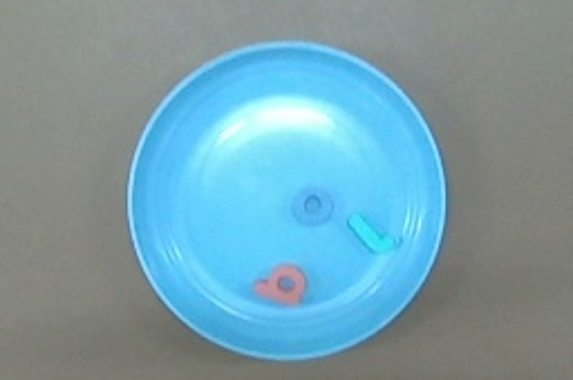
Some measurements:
the blue plate measured width - 0.20 m.
depth at the blue plate - 0.55 m.
